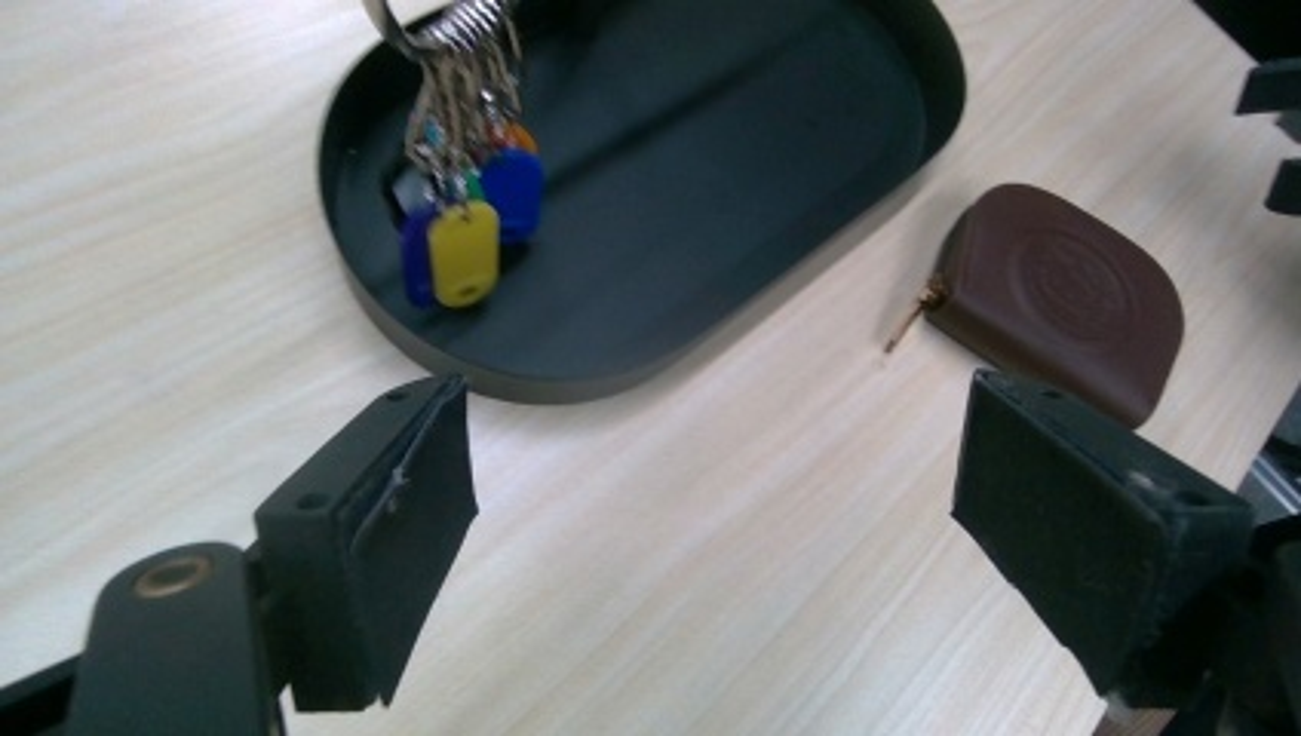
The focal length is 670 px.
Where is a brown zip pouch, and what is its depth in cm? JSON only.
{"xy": [1050, 295], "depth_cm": 27.7}
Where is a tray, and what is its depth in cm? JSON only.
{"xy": [734, 118], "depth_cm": 29.6}
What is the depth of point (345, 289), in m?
0.226
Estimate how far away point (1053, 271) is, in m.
0.282
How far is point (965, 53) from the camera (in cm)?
35.9
